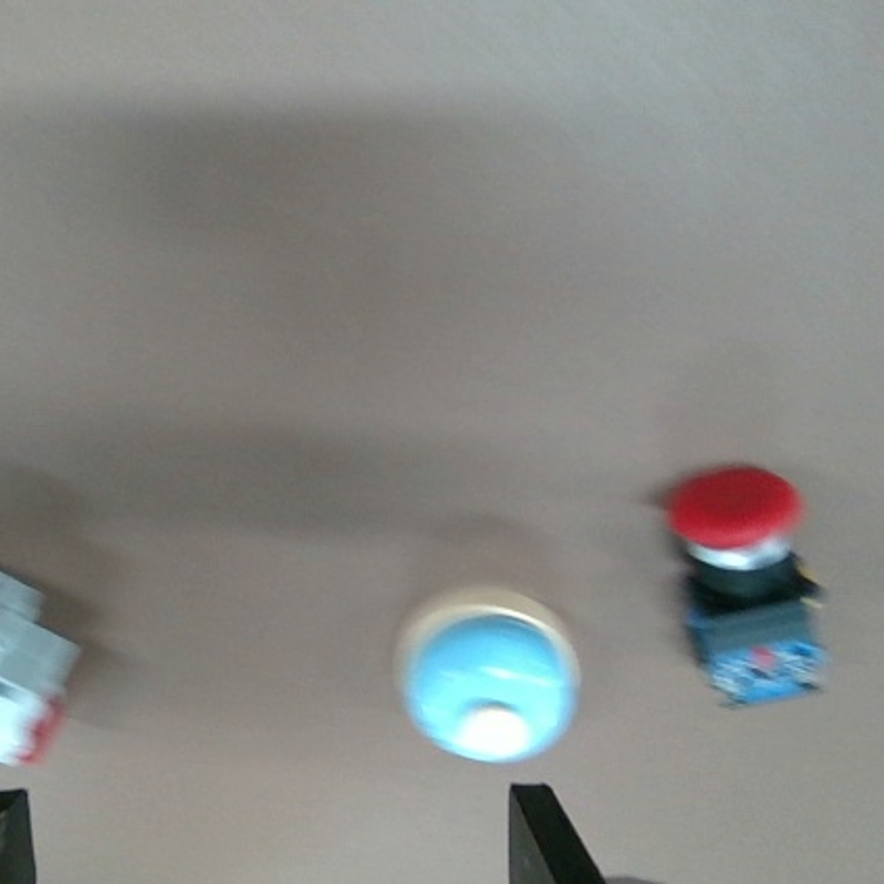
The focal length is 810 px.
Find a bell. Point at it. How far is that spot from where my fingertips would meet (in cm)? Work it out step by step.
Where the fingertips would meet: pixel (269, 801), depth ≈ 16.4 cm
Bell: pixel (487, 673), depth ≈ 27.9 cm
Ahead = object depth - fingertip depth = 27.9 - 16.4 = 11.5 cm
Right of the fingertips ≈ 6.7 cm
Down from the fingertips ≈ -0.2 cm
Straight-line distance = √(ahead² + right² + down²) = √(11.5² + 6.7² + (-0.2)²) = 13.3 cm
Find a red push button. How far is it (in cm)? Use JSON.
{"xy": [742, 577], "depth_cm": 25.5}
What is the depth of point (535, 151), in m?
0.230
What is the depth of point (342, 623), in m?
0.316
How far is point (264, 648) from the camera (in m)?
0.327
